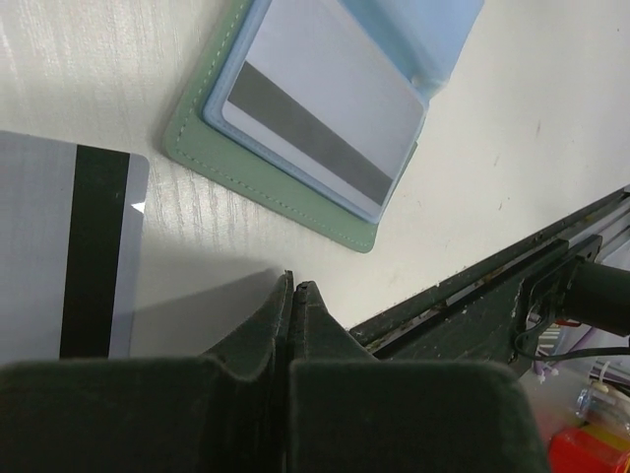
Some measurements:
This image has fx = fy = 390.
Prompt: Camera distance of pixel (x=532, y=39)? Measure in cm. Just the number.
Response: 23.8

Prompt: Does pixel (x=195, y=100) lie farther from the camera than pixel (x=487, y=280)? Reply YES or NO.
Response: NO

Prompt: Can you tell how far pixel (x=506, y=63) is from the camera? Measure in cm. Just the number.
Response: 22.5

